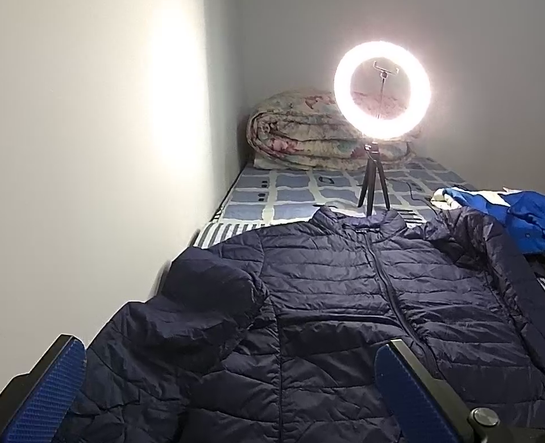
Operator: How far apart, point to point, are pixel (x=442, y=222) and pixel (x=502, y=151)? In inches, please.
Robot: 62.0 in.
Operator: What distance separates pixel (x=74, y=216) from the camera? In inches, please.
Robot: 14.6 in.
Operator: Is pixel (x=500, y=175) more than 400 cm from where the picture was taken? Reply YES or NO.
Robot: NO.
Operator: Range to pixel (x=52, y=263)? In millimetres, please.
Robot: 326 mm.
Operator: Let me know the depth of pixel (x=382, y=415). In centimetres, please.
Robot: 35.4 cm.
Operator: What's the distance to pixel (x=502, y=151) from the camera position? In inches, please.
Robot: 72.0 in.
